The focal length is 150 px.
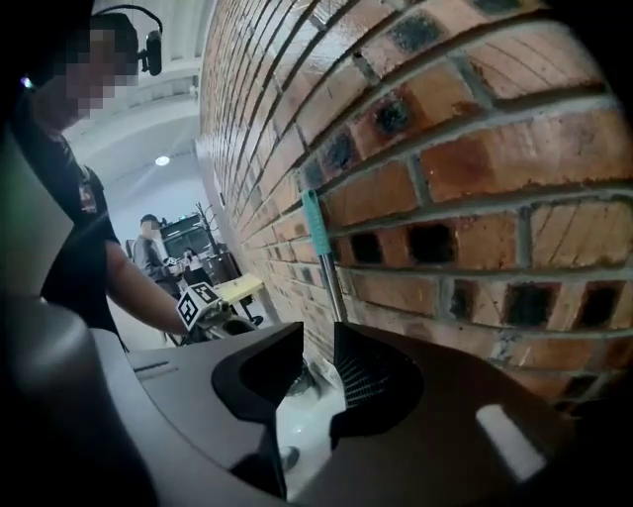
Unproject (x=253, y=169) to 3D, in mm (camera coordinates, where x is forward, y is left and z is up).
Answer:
(359, 177, 218)

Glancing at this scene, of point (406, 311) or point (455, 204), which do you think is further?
point (406, 311)

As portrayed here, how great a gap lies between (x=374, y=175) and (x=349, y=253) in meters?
0.110

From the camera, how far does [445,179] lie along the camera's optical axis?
0.089m

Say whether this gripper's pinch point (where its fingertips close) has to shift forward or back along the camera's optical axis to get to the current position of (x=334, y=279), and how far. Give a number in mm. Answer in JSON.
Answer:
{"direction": "forward", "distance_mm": 115}

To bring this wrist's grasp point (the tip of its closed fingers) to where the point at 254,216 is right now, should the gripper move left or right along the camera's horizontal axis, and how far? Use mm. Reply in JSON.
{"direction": "left", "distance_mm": 225}

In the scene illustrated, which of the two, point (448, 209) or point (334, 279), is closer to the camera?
point (448, 209)

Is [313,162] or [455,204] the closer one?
[455,204]

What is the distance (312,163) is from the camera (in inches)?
7.62

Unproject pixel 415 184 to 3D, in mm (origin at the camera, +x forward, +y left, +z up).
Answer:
(109, -84, 56)

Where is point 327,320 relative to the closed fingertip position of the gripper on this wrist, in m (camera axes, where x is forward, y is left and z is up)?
(0.266, -0.031, -0.133)

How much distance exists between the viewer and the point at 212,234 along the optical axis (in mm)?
1640

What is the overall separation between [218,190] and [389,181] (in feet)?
4.914

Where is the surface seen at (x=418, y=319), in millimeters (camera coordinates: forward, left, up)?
(156, -125, -86)

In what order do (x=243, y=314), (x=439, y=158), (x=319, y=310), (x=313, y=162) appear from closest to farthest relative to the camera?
(x=439, y=158), (x=313, y=162), (x=319, y=310), (x=243, y=314)

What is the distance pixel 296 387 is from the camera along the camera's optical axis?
1.974ft

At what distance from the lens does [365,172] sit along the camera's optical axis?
14.2 centimetres

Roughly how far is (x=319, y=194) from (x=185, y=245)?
5861 millimetres

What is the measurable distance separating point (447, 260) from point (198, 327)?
39.1 centimetres

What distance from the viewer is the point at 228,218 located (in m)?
1.136

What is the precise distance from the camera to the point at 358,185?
0.155 meters

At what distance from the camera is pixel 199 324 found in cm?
22.1

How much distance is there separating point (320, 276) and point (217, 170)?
111.8 centimetres

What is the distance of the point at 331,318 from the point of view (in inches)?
13.72

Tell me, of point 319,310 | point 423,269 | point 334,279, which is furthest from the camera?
point 319,310

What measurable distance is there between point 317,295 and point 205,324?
0.828ft

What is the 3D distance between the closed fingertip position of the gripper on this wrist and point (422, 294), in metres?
0.127
